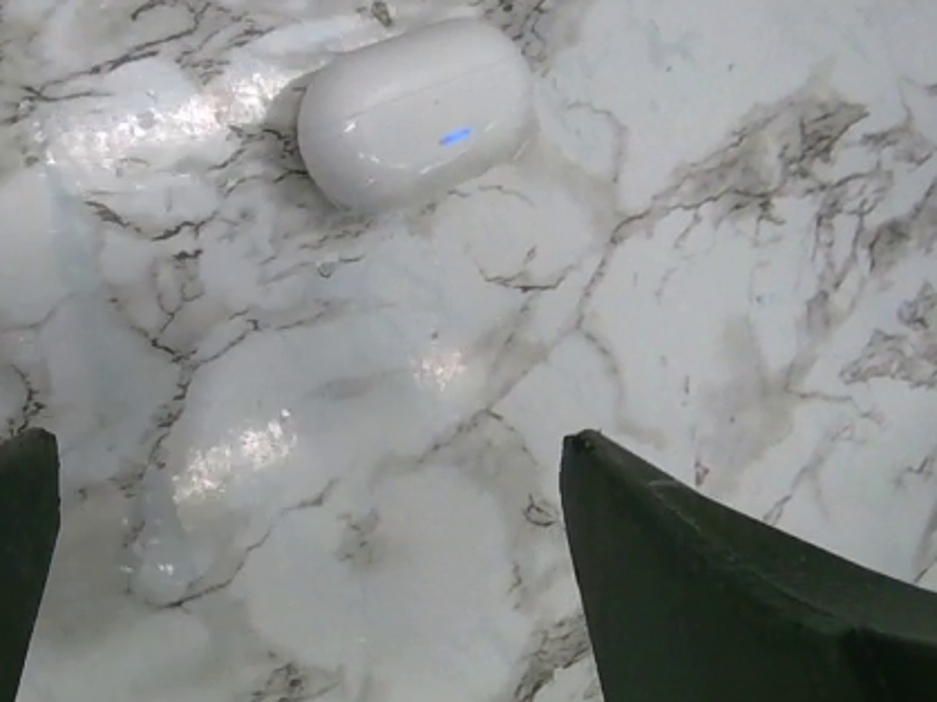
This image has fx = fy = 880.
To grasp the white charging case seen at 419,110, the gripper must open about 0.039 m.
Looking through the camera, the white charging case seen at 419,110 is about 0.214 m away.
